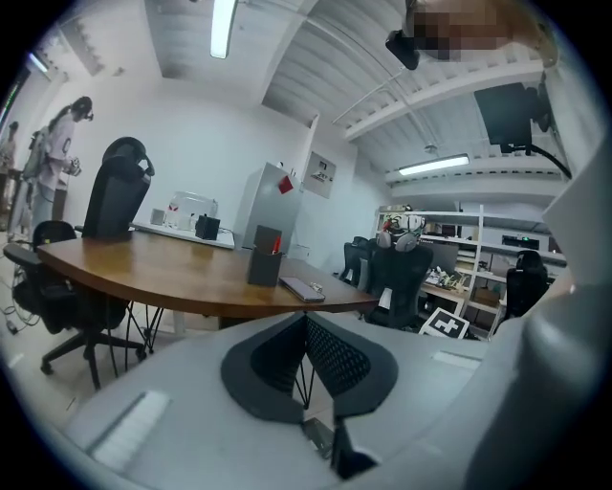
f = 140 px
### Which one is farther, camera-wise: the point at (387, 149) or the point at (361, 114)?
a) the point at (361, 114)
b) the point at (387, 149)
b)

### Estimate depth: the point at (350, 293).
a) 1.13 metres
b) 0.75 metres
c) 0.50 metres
c)

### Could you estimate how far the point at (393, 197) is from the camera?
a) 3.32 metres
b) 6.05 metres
a)

